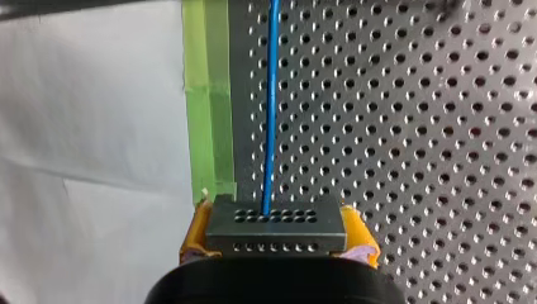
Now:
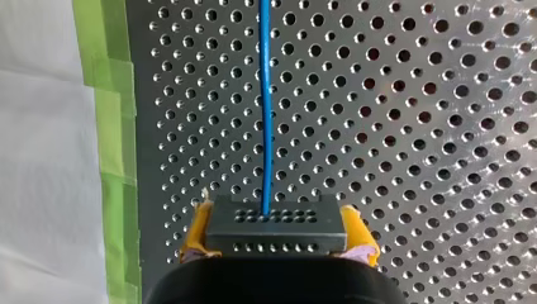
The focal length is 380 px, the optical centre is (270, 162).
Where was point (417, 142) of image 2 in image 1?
[488, 248]
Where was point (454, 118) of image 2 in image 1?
[519, 229]
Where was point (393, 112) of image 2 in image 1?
[465, 223]
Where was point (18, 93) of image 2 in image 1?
[133, 206]
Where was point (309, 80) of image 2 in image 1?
[389, 197]
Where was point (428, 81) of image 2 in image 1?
[494, 200]
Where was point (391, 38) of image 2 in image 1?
[459, 165]
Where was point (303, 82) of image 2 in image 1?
[383, 199]
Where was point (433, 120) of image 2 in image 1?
[502, 231]
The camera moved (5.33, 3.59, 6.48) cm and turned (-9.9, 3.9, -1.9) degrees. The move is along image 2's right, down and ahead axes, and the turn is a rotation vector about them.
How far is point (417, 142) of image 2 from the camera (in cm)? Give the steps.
Same point in image 1: (488, 248)
Lens distortion: small
With the camera's turn undone = (488, 248) rotated by (9.9, -3.9, 1.9) degrees = (448, 185)
Shift in y = 185 - 142 = 43 px
Pixels from centre = 185 - 162 = 23 px
Depth = (focal length * move down - pixels from centre * move ahead) / shift = (380 * 3.59 - 23 * 6.48) / 43 = (1364.2 - 149.04) / 43 = 1215.16 / 43 = 28.3 cm
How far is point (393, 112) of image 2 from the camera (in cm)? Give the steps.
Same point in image 1: (465, 223)
Lens distortion: small
With the camera's turn undone = (465, 223) rotated by (9.9, -3.9, 1.9) degrees = (430, 162)
Shift in y = 162 - 112 = 50 px
Pixels from centre = 162 - 162 = 0 px
Depth = (focal length * move down - pixels from centre * move ahead) / shift = (380 * 3.59 - 0 * 6.48) / 50 = (1364.2 - 0) / 50 = 1364.2 / 50 = 27.3 cm
